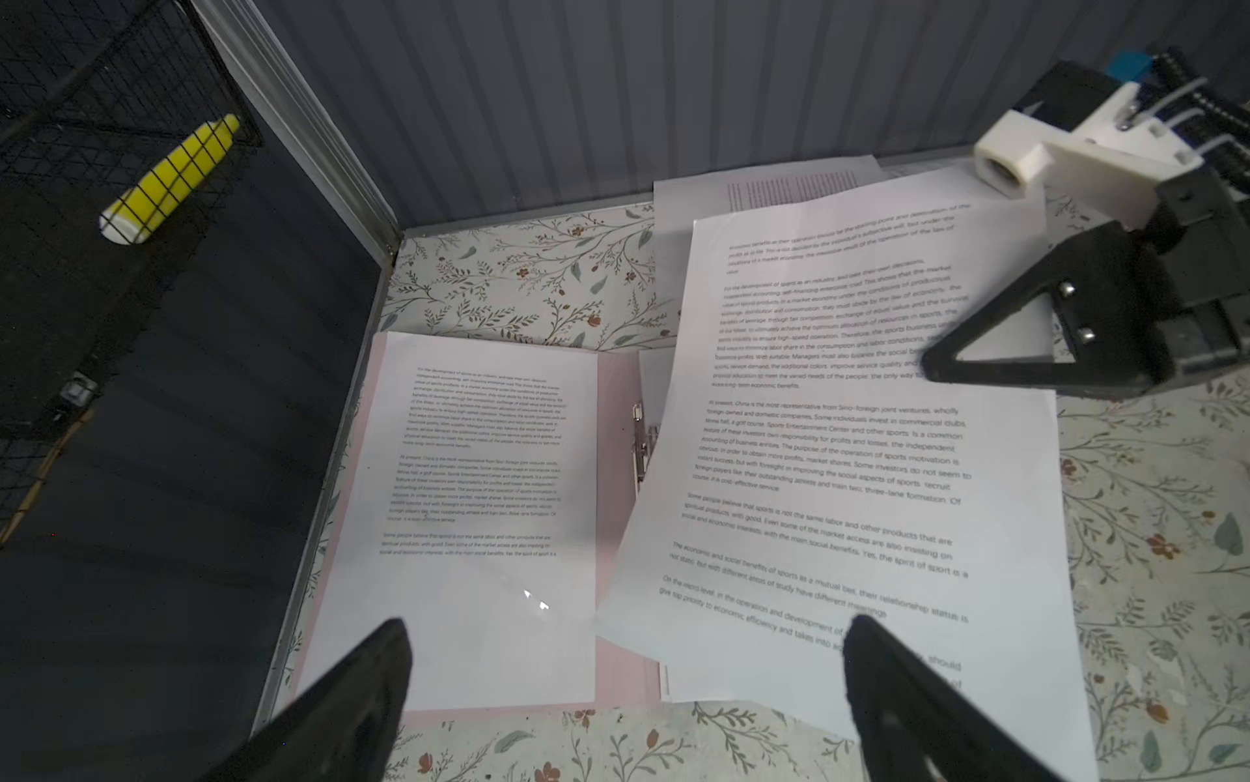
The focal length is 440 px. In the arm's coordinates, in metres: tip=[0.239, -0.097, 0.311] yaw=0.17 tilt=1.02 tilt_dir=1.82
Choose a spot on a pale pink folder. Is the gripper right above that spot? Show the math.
Pale pink folder: pixel (627, 674)
Going straight down, the gripper lands at: (660, 664)
Error right in the image ≈ -0.034 m
Error up in the image ≈ -0.004 m
Image right, in the arm's axes = (cos(yaw), sin(yaw)) = (cos(0.17), sin(0.17)) = (0.986, 0.169)
Image up, in the arm's axes = (-sin(yaw), cos(yaw)) = (-0.169, 0.986)
Move = error right * image right + error up * image up = -0.034 * (0.986, 0.169) + (-0.004) * (-0.169, 0.986) = (-0.033, -0.010) m
New position = tip + move = (0.239, -0.097) + (-0.033, -0.010) = (0.206, -0.107) m
Distance to move = sqrt((-0.033)^2 + (-0.010)^2) = 0.034 m
Lined up (within 0.02 m)? 0.034 >= 0.02, so no
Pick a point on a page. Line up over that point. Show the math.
Page: pixel (848, 487)
Going straight down, the gripper lands at: (660, 664)
Error right in the image ≈ 0.110 m
Error up in the image ≈ 0.078 m
Image right, in the arm's axes = (cos(yaw), sin(yaw)) = (cos(0.17), sin(0.17)) = (0.986, 0.169)
Image up, in the arm's axes = (-sin(yaw), cos(yaw)) = (-0.169, 0.986)
Move = error right * image right + error up * image up = 0.110 * (0.986, 0.169) + 0.078 * (-0.169, 0.986) = (0.095, 0.095) m
New position = tip + move = (0.239, -0.097) + (0.095, 0.095) = (0.334, -0.002) m
Distance to move = sqrt(0.095^2 + 0.095^2) = 0.134 m
Lined up before moving (within 0.02 m)? 0.134 >= 0.02, so no
